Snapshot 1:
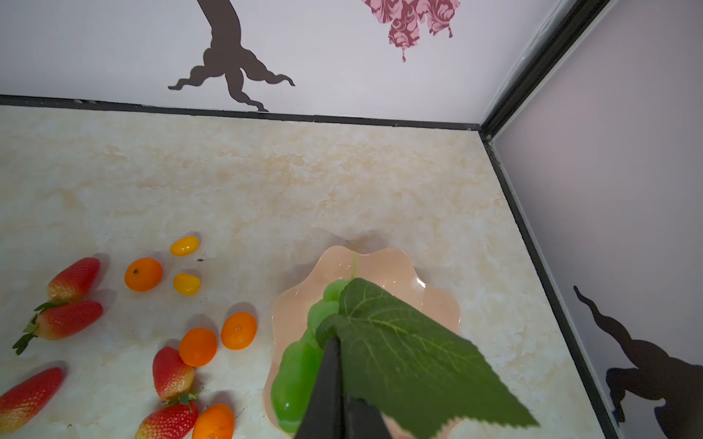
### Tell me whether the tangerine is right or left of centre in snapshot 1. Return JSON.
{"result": "left"}

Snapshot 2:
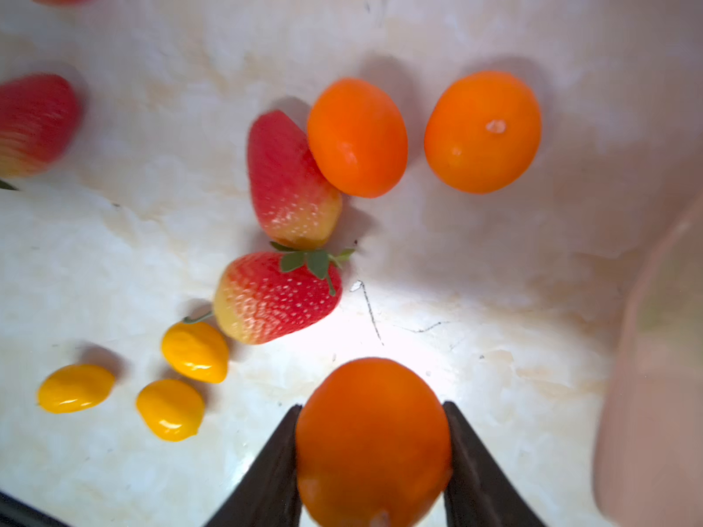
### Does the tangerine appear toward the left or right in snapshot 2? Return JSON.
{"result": "right"}

